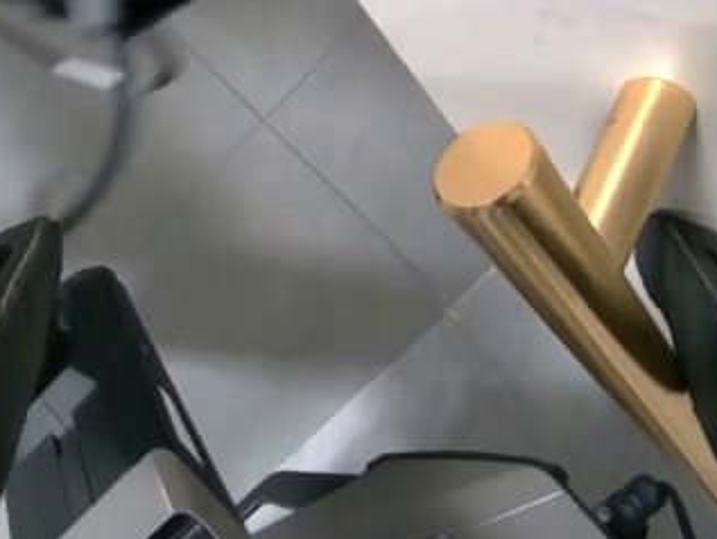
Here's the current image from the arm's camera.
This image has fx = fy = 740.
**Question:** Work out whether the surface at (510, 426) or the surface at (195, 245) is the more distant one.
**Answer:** the surface at (510, 426)

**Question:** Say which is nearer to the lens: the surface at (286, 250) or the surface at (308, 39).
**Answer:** the surface at (308, 39)

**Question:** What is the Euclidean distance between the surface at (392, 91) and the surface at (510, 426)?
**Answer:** 41.8 centimetres

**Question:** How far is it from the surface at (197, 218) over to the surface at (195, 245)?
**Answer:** 3.5 centimetres

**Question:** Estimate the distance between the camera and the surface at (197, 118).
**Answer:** 62.4 centimetres

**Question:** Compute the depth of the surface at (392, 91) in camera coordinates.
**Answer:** 66.4 centimetres

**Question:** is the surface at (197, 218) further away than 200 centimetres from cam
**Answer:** nope

